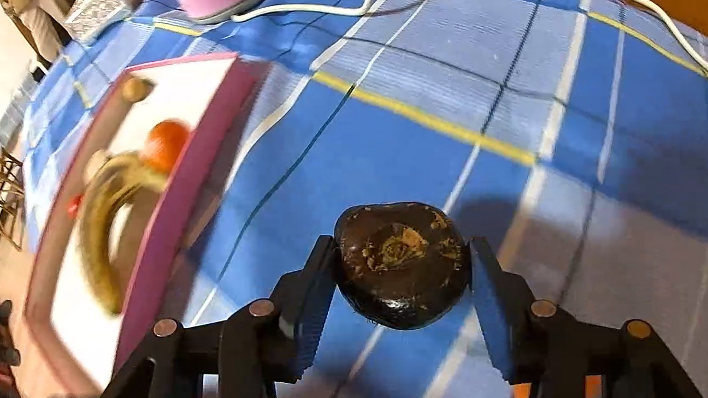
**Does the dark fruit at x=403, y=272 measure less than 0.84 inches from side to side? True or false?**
False.

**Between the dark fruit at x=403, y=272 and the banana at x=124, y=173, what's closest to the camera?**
dark fruit

